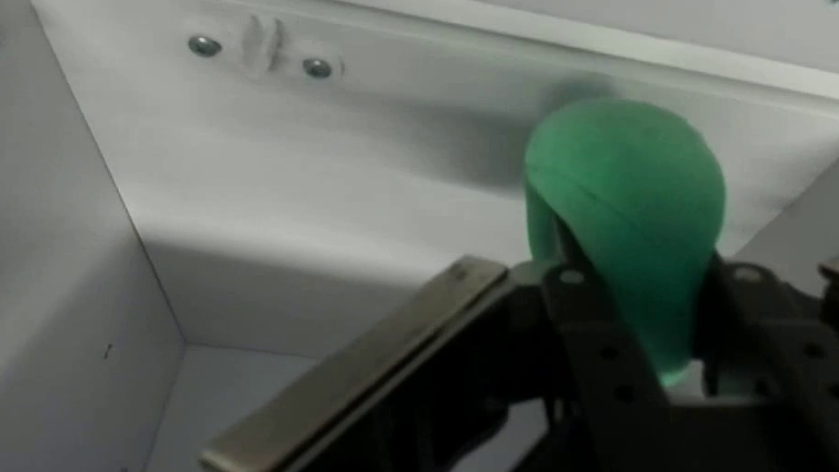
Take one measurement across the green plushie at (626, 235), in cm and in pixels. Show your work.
True size: about 4.4 cm
Edge pixels: (526, 212), (711, 256)
Size in pixels = sqrt((711 - 526)^2 + (256 - 212)^2) = 190 px
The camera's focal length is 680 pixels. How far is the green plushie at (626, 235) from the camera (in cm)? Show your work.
Distance = focal length * true size / size in pixels = 680 * 4.4 / 190 = 15.7 cm
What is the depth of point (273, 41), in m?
0.183
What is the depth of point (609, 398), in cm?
8.7
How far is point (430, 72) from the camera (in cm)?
19.0
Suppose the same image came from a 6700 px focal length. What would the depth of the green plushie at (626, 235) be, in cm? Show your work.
Distance = focal length * true size / size in pixels = 6700 * 4.4 / 190 = 155.2 cm
